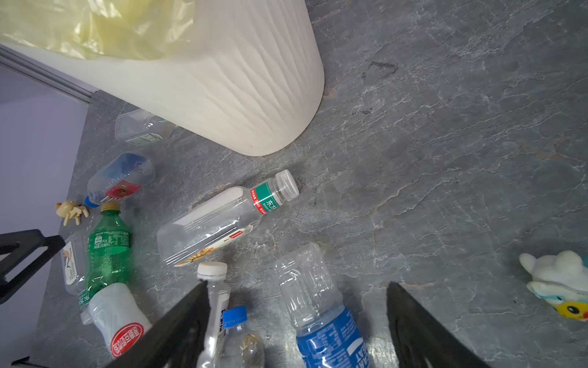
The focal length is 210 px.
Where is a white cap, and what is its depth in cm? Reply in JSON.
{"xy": [211, 270], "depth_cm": 27.2}
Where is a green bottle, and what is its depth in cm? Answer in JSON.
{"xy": [109, 240], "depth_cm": 39.3}
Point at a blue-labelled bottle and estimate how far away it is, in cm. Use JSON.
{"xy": [329, 340], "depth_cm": 19.7}
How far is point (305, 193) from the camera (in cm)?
30.3
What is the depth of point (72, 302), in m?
0.47
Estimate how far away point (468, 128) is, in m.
0.24
